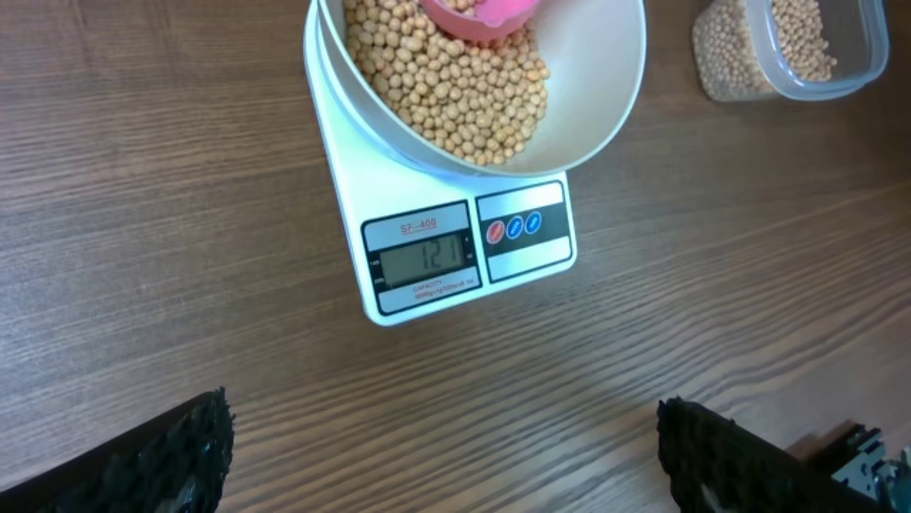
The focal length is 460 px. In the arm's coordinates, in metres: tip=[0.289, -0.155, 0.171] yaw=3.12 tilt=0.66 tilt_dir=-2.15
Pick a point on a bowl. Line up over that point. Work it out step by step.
Bowl: pixel (590, 29)
Where the gripper would land: (333, 341)
Gap right in the picture ≈ 0.125 m
Gap up in the picture ≈ 0.178 m
Picture right, in the arm's axes = (cos(yaw), sin(yaw)) = (cos(3.12), sin(3.12)) = (-1.000, 0.022)
Picture up, in the arm's axes = (-sin(yaw), cos(yaw)) = (-0.022, -1.000)
Move = gap right × picture right + gap up × picture up = 0.125 × (-1.000, 0.022) + 0.178 × (-0.022, -1.000) = (-0.129, -0.175) m
Target = tip + move = (0.289, -0.155) + (-0.129, -0.175) = (0.160, -0.330) m
Distance to move = √((-0.129)² + (-0.175)²) = 0.217 m
Lined up before moving (within 0.02 m)? 0.217 ≥ 0.02, so no
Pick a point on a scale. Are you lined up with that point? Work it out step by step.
Scale: pixel (460, 235)
Where the gripper would land: (333, 341)
Gap right in the picture ≈ 0.071 m
Gap up in the picture ≈ 0.064 m
Picture right, in the arm's axes = (cos(yaw), sin(yaw)) = (cos(3.12), sin(3.12)) = (-1.000, 0.022)
Picture up, in the arm's axes = (-sin(yaw), cos(yaw)) = (-0.022, -1.000)
Move = gap right × picture right + gap up × picture up = 0.071 × (-1.000, 0.022) + 0.064 × (-0.022, -1.000) = (-0.072, -0.062) m
Target = tip + move = (0.289, -0.155) + (-0.072, -0.062) = (0.217, -0.217) m
Distance to move = √((-0.072)² + (-0.062)²) = 0.095 m
Lined up (within 0.02 m)? 0.095 ≥ 0.02, so no
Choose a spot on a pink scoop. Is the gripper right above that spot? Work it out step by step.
Pink scoop: pixel (481, 29)
Where the gripper would land: (333, 341)
Gap right in the picture ≈ 0.060 m
Gap up in the picture ≈ 0.164 m
Picture right, in the arm's axes = (cos(yaw), sin(yaw)) = (cos(3.12), sin(3.12)) = (-1.000, 0.022)
Picture up, in the arm's axes = (-sin(yaw), cos(yaw)) = (-0.022, -1.000)
Move = gap right × picture right + gap up × picture up = 0.060 × (-1.000, 0.022) + 0.164 × (-0.022, -1.000) = (-0.064, -0.163) m
Target = tip + move = (0.289, -0.155) + (-0.064, -0.163) = (0.225, -0.318) m
Distance to move = √((-0.064)² + (-0.163)²) = 0.175 m
Lined up (within 0.02 m)? 0.175 ≥ 0.02, so no
